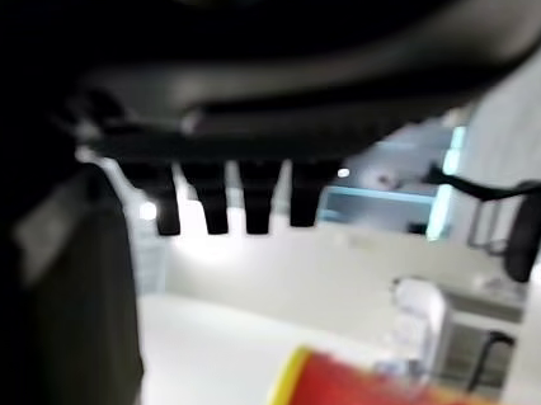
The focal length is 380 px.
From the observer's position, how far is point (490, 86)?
0.248 feet

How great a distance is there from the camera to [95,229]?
8.1 centimetres

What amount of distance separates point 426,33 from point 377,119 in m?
0.020

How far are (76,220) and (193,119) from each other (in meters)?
0.032

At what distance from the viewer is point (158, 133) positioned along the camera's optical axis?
78 mm

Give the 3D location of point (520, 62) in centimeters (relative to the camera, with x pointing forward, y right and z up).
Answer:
(7.0, 4.1, 2.3)

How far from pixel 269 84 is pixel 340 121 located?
0.064ft

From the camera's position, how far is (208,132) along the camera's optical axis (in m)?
0.081

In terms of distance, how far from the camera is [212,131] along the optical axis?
78 mm

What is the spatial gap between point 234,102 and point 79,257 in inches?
1.78

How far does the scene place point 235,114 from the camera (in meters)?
0.075

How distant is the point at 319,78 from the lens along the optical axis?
7.0cm

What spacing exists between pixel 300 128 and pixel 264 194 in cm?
4.9

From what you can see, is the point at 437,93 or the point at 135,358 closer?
the point at 437,93

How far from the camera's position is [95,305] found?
0.272ft

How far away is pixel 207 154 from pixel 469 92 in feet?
0.179

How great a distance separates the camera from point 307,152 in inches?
3.86

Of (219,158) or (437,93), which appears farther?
(219,158)

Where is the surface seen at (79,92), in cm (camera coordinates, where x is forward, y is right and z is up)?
(6.6, -3.3, 1.9)

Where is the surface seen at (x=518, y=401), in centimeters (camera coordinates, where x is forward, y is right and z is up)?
(47.7, 30.9, -24.9)
